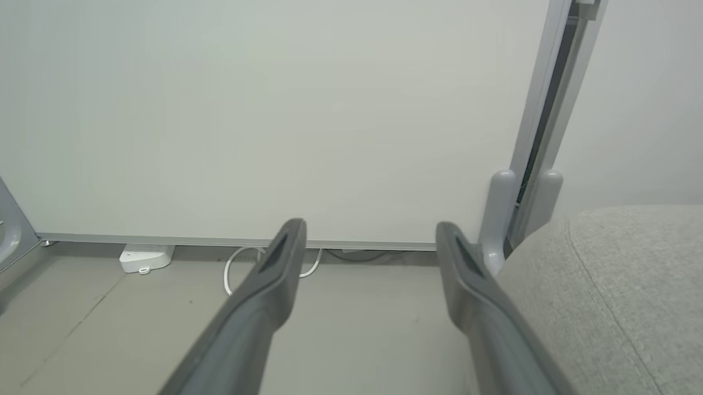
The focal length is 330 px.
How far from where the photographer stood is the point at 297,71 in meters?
0.49

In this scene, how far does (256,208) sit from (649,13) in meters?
0.67

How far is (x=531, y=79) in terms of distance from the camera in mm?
467

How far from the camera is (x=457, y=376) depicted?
48.7 cm

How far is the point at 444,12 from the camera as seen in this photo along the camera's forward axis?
1.430ft

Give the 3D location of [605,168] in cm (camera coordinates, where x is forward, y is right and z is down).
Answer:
(52.3, 42.7, -5.0)

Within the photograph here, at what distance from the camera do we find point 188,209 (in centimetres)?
64.6

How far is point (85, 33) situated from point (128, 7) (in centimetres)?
8.5

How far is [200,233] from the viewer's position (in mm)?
674

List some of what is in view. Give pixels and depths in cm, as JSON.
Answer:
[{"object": "power strip", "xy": [144, 256], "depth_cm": 71.3}, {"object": "seat", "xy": [672, 296], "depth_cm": 17.2}]

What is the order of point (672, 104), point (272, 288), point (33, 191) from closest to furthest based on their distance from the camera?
point (272, 288) < point (672, 104) < point (33, 191)

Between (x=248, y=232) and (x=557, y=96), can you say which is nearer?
(x=557, y=96)

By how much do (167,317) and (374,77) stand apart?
555 millimetres

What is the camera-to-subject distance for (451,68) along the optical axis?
1.543ft

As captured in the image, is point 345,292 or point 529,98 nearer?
point 529,98

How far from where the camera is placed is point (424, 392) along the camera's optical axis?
0.47m

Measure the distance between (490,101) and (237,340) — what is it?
1.679 feet

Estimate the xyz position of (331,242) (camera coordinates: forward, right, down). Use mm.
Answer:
(657, -40, 91)
